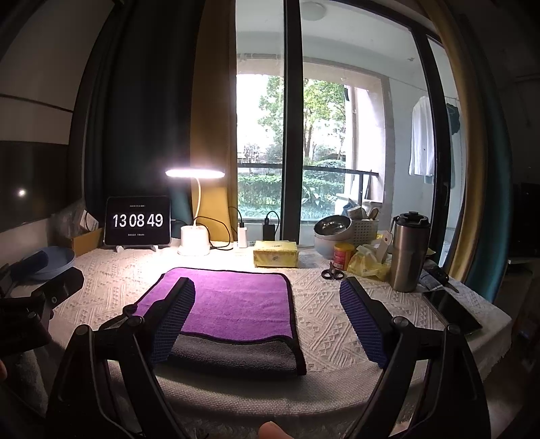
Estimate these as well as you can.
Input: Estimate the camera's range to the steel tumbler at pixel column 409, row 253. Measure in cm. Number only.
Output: 36.0
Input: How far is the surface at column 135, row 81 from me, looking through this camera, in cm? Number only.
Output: 53.5
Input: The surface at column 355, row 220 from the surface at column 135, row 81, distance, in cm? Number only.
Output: 94.5
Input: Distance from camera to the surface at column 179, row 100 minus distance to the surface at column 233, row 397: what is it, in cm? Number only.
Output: 39.5
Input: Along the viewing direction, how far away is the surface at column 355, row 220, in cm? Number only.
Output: 61.2
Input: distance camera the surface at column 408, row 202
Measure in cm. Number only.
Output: 212.6
